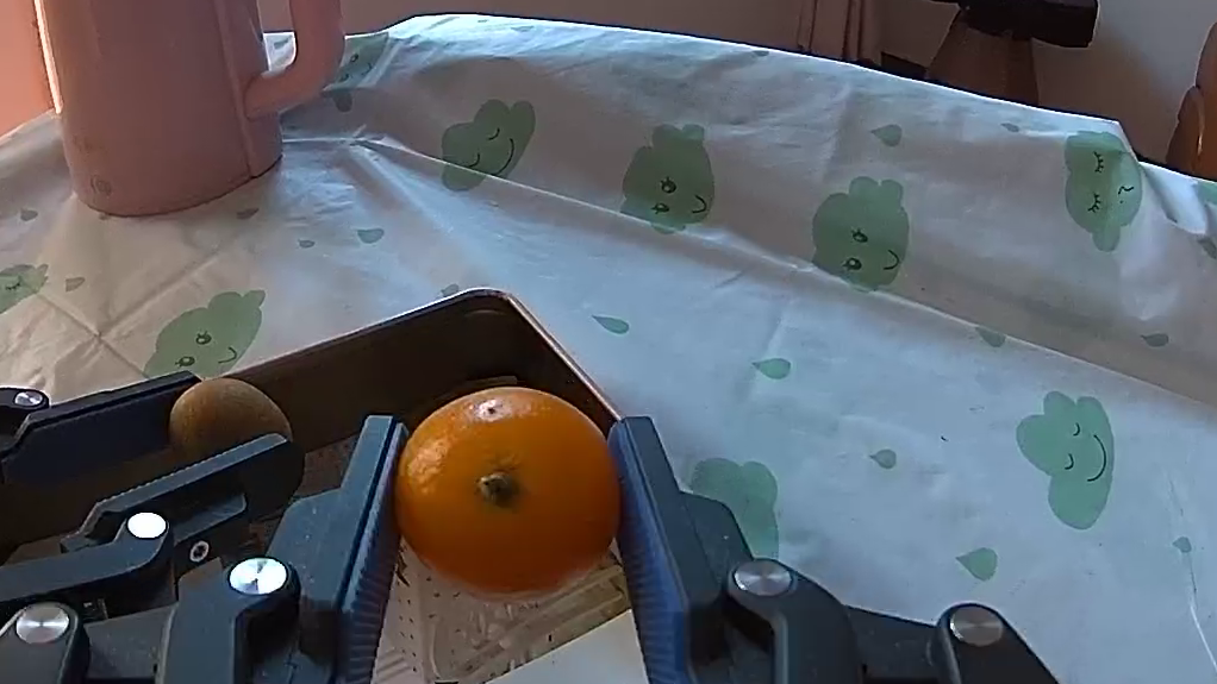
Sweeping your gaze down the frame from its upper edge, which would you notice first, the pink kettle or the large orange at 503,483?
the pink kettle
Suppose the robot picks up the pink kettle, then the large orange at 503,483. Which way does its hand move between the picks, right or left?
right
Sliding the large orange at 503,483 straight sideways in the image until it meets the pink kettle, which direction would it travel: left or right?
left
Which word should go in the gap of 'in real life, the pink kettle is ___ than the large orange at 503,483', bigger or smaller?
bigger
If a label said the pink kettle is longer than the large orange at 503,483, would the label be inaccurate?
no
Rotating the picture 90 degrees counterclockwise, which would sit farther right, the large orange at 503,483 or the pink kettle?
the large orange
